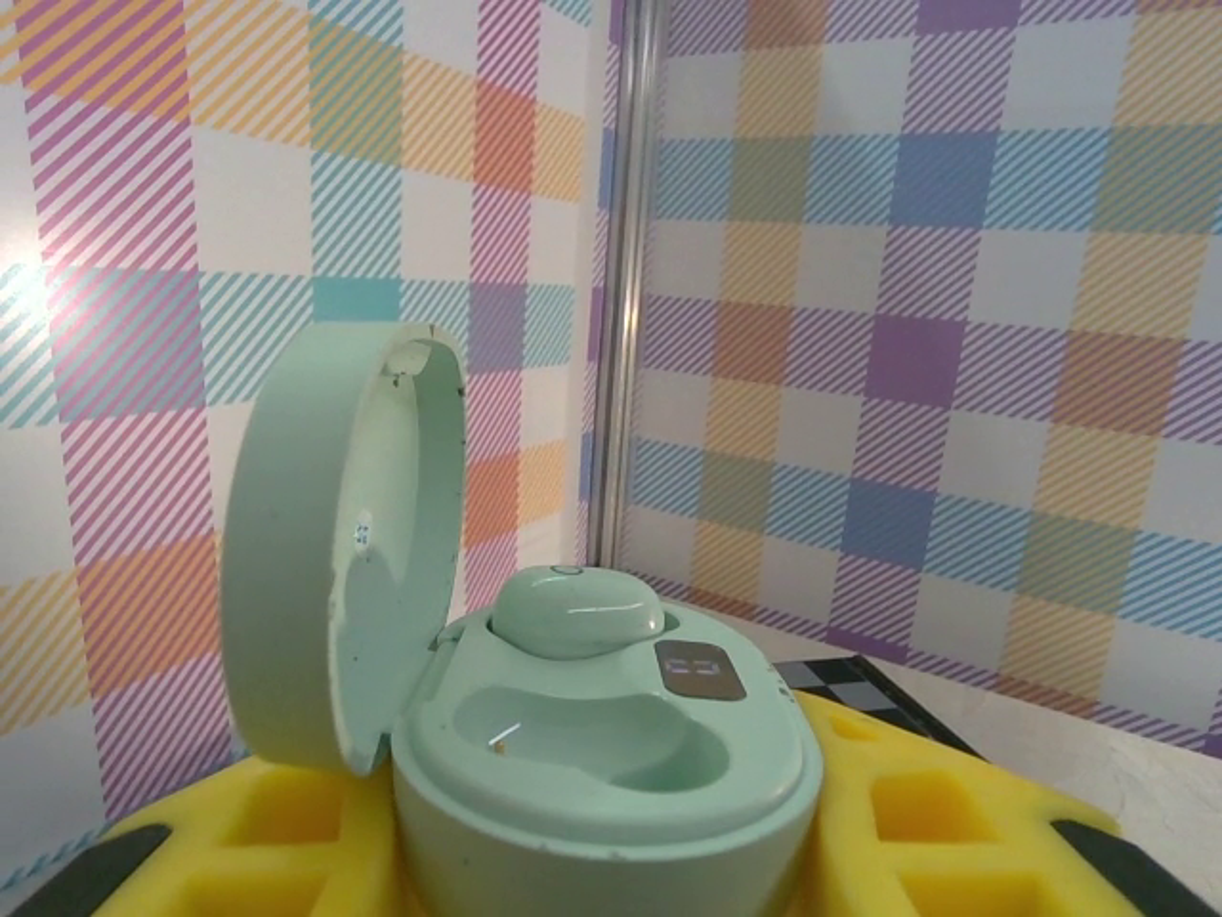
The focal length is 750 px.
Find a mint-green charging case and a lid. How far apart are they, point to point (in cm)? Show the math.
Mint-green charging case: pixel (566, 788), depth ~ 5.6 cm
Lid: pixel (302, 577), depth ~ 5.0 cm
Offset in the image plane ~ 2.4 cm
Depth offset = 5.6 - 5.0 = 0.6 cm
Total distance = sqrt(offset in the image plane**2 + depth offset**2) = sqrt(2.4**2 + 0.6**2) = 2.5 cm
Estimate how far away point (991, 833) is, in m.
0.061
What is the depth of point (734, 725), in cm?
6.9
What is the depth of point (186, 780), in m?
0.529
